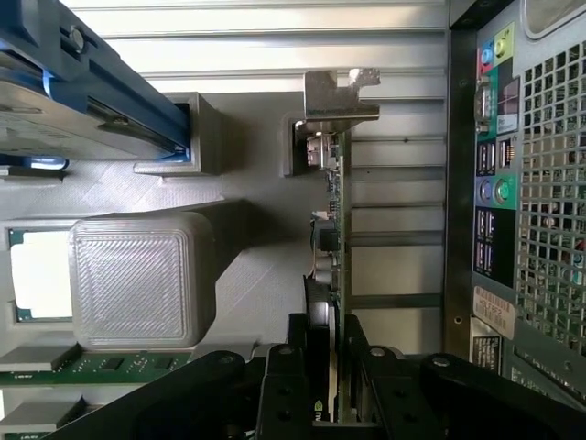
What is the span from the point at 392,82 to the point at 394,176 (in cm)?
5.6

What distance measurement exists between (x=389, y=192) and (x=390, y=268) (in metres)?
0.047

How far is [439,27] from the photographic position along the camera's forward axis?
0.208m

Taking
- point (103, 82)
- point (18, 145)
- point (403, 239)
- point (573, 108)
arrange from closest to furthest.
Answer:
point (103, 82) → point (573, 108) → point (18, 145) → point (403, 239)

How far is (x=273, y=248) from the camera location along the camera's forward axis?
0.219 m

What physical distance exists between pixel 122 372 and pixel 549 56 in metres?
0.258

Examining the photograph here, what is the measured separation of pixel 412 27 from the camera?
0.208 m

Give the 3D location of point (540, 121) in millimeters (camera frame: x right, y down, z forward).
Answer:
(103, -42, 147)

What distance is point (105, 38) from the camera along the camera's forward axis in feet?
0.692

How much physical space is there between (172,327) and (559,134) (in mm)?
153

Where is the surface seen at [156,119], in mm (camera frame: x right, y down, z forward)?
(-51, -39, 135)

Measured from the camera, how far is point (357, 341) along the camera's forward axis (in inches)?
4.71

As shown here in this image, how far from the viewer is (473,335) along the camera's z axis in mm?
209

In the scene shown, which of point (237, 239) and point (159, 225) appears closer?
point (159, 225)

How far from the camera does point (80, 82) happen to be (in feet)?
0.279

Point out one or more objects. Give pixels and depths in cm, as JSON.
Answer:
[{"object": "graphics card", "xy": [336, 228], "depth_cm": 14.6}]

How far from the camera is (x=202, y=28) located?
21.0 cm

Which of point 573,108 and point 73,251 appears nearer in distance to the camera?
point 73,251
